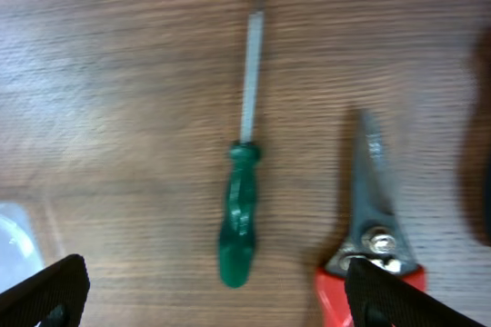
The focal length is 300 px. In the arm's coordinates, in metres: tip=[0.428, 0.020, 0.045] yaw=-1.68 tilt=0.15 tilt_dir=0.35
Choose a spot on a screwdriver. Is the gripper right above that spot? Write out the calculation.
Screwdriver: pixel (236, 239)
Spot straight below the gripper: (223, 211)
Error right in the picture: about 0.006 m
Error up in the picture: about -0.012 m
Picture right, in the arm's axes = (cos(yaw), sin(yaw)) = (cos(-1.68), sin(-1.68)) = (-0.109, -0.994)
Picture up, in the arm's axes = (-sin(yaw), cos(yaw)) = (0.994, -0.109)
Move = error right * picture right + error up * picture up = 0.006 * (-0.109, -0.994) + (-0.012) * (0.994, -0.109) = (-0.013, -0.005) m
New position = tip + move = (0.428, 0.020) + (-0.013, -0.005) = (0.415, 0.015) m
Length of the move = sqrt((-0.013)^2 + (-0.005)^2) = 0.014 m
Lined up (within 0.02 m)? 0.014 < 0.02, so yes
